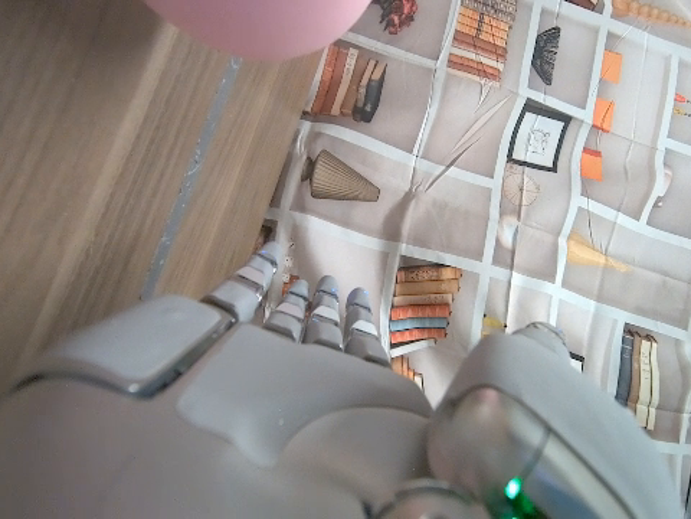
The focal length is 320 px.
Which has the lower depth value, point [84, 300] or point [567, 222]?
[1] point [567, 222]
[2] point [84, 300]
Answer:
[2]
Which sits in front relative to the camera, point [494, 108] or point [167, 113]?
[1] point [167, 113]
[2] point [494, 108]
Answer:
[1]
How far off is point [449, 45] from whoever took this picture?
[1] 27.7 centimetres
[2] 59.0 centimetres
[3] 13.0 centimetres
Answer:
[2]
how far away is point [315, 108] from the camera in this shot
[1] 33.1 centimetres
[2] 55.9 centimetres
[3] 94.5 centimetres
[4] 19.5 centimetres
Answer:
[2]
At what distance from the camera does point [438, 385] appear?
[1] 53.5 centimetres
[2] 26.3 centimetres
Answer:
[1]
